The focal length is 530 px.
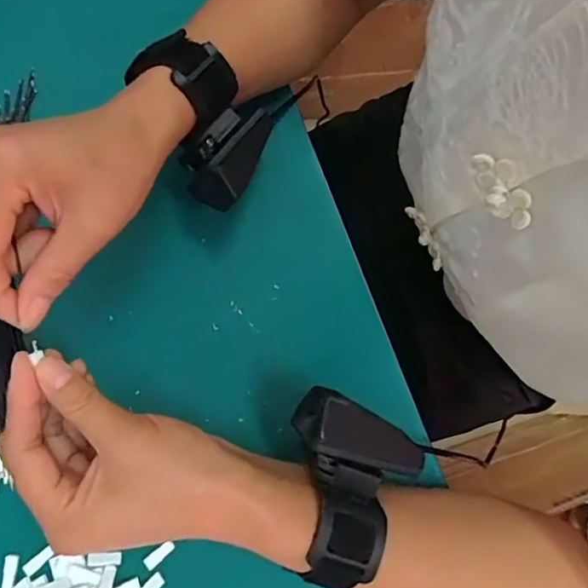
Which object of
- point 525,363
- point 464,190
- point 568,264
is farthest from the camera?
point 525,363

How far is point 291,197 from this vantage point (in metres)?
0.378

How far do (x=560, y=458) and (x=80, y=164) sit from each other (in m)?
0.836

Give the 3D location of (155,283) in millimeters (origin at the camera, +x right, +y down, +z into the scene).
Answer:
(-94, -8, 351)

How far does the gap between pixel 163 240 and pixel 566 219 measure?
0.231 metres

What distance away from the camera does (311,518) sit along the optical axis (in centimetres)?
26.1

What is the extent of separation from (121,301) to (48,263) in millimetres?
112

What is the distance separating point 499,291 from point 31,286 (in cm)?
24.7

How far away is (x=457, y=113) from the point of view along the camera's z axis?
29.0 centimetres

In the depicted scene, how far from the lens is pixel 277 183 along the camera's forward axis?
0.373 m

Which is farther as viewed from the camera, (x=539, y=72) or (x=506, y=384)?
(x=506, y=384)

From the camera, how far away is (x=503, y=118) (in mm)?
260

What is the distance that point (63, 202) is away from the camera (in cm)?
22.7

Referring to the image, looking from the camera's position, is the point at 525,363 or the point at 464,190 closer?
the point at 464,190

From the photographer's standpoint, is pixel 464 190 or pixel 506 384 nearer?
pixel 464 190

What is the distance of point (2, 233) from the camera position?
217 millimetres

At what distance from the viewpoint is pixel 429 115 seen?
31.6 cm

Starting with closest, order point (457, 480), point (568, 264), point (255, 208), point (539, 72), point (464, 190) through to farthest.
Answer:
1. point (539, 72)
2. point (568, 264)
3. point (464, 190)
4. point (255, 208)
5. point (457, 480)

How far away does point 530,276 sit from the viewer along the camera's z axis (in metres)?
0.291

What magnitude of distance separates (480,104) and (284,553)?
239 mm

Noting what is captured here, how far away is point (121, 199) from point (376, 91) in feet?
2.932

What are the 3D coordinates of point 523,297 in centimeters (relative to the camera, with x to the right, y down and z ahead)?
(12.2, 0.1, 30.2)

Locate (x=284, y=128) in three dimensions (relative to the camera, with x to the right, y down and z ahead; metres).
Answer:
(-0.008, -0.118, 0.374)
